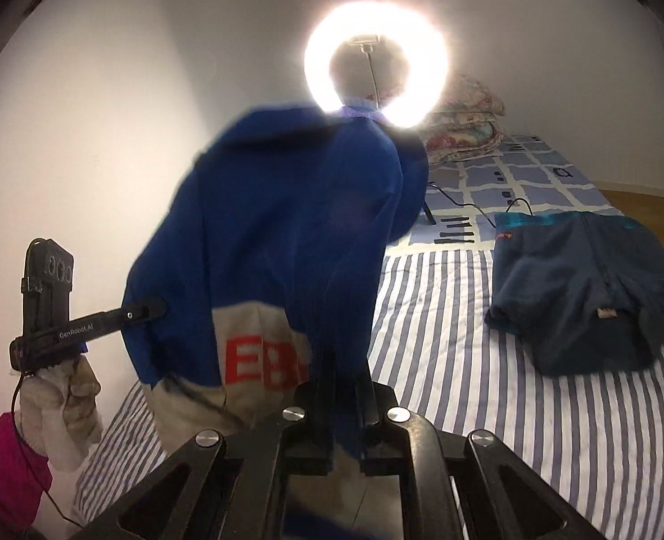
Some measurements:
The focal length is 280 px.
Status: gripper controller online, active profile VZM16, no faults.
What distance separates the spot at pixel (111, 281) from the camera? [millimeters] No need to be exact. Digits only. 469
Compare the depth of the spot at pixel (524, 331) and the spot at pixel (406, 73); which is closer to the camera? spot at pixel (524, 331)
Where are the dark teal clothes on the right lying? They are lying on a striped sheet.
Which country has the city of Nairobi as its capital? Kenya
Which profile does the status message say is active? VZM16
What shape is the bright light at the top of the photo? It is shaped like a ring.
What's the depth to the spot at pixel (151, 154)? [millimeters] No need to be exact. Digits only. 565
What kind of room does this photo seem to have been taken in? A bedroom
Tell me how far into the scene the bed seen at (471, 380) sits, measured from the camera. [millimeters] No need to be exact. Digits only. 263
